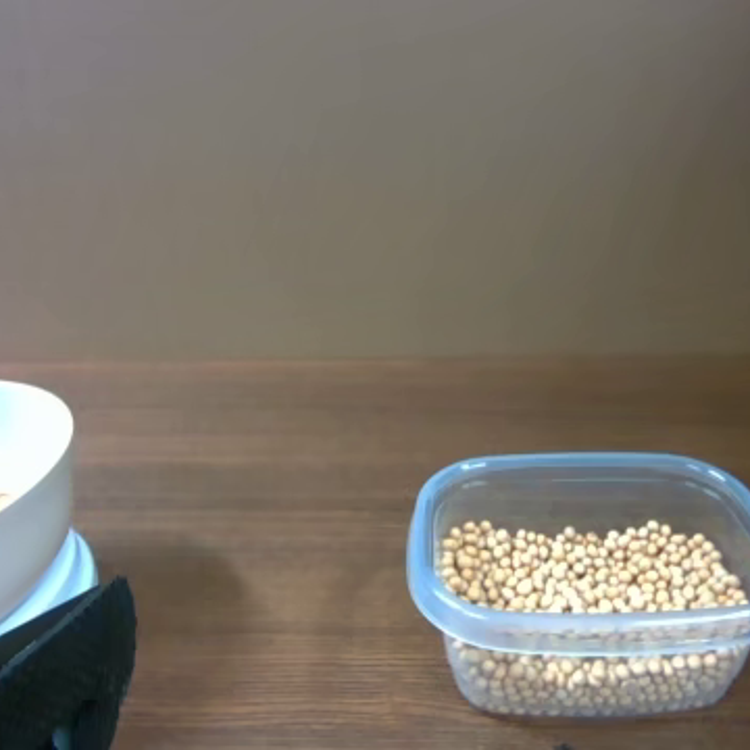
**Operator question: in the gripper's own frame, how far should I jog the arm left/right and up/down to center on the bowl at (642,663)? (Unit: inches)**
The sideways and vertical offset from the gripper's axis to the bowl at (642,663) is 2.8 in to the right and 5.6 in down.

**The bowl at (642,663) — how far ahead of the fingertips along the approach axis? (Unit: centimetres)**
The fingertips would draw level with the bowl at (642,663) after a forward move of 12.2 cm.

